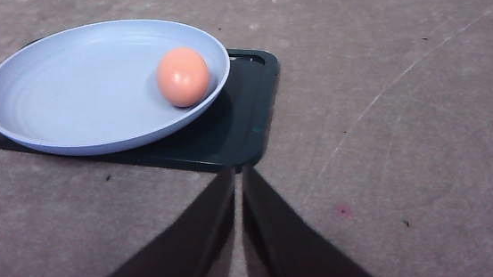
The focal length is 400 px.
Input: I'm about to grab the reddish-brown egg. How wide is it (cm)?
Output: Around 4.3 cm.
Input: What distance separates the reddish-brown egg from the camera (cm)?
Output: Around 31.6 cm.
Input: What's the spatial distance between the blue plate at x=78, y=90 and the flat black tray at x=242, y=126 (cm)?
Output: Around 15.6 cm.
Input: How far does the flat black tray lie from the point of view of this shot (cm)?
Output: Around 32.2 cm.
